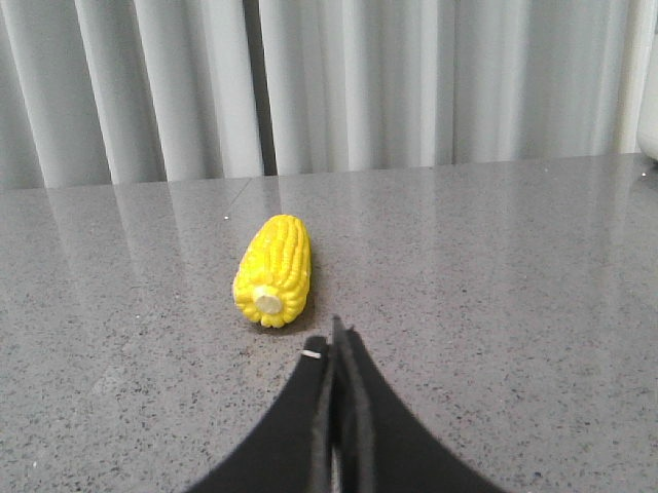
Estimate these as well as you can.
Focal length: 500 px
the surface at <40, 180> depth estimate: 0.810 meters
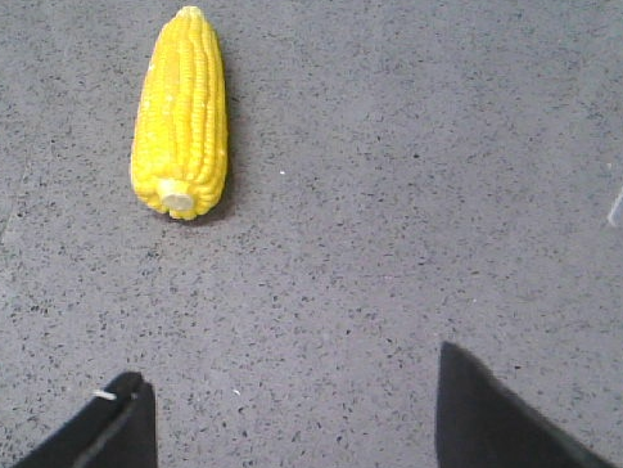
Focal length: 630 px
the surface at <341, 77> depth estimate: 0.437 meters
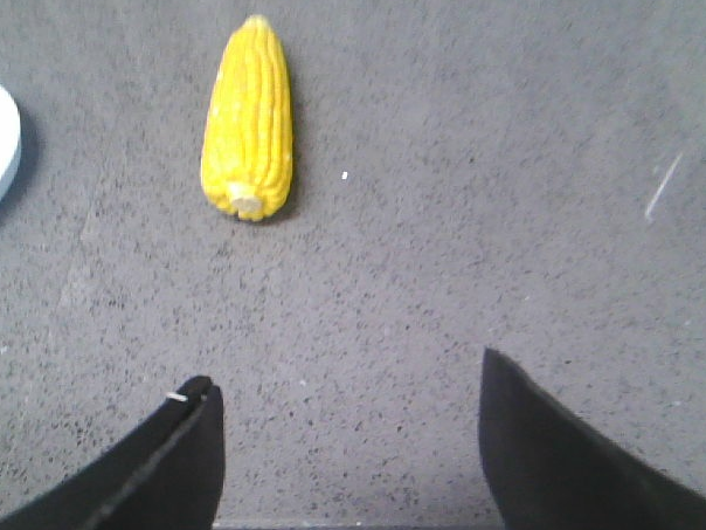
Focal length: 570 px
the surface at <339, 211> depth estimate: 0.348 meters
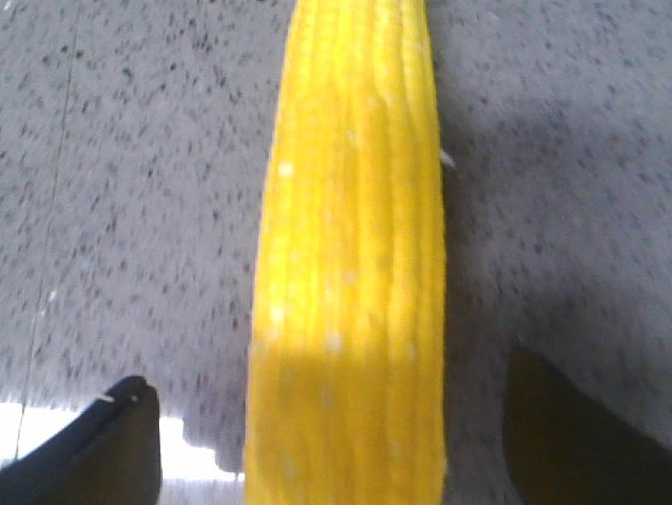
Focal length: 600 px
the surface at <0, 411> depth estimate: 0.184 meters
